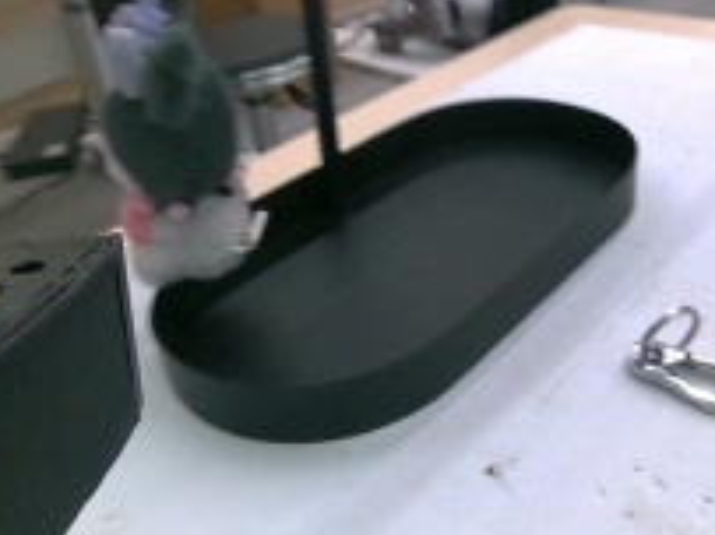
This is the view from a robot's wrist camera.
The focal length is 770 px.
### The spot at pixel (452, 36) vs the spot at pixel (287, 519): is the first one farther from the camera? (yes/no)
yes

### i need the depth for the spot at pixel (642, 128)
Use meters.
0.495

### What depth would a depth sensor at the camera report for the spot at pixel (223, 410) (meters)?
0.302

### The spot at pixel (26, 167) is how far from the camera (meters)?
2.112

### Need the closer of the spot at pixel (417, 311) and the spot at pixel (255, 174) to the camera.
spot at pixel (417, 311)

